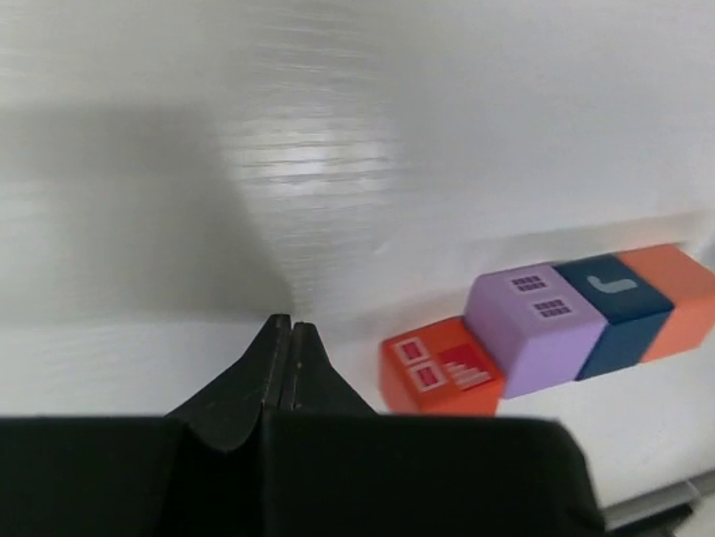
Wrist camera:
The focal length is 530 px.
Q: Camera's view: is rightward or leftward the way to push the dark blue block seen at (632, 305) so it ends up touching the red-orange block seen at (437, 370)?
A: leftward
Q: With x growing to the right, is centre_x minus the dark blue block seen at (632, 305)'s x greater than zero?
A: no
Q: If a cloth is pulled across the picture starting from the right edge, which gets covered first: the red-orange block seen at (437, 370) or the light orange block seen at (700, 296)?
A: the light orange block
Q: Suppose the image is mirrored across its vertical midline. Is the purple block seen at (536, 325) then left or right of centre?
A: left
Q: Suppose the picture is spun 180°: on which side of the light orange block seen at (700, 296) does the purple block seen at (536, 325) land, right or left?
A: right
